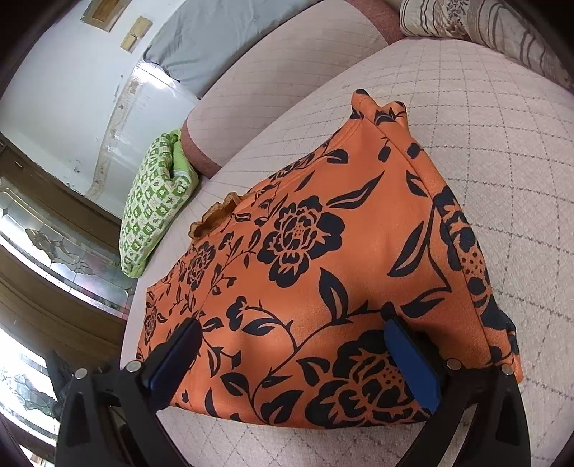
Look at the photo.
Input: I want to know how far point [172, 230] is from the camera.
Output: 698 mm
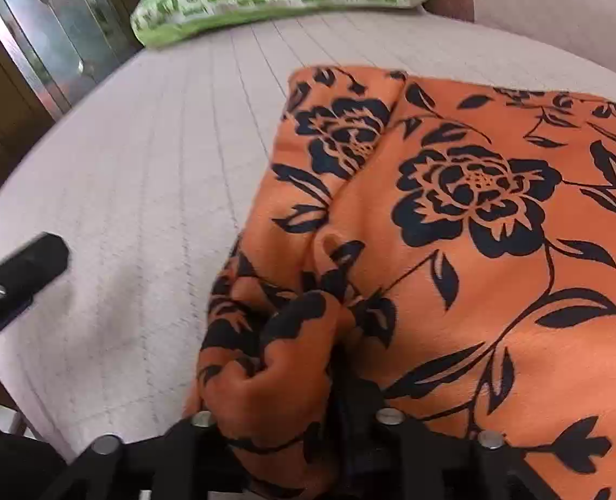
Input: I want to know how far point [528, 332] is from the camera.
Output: 88 mm
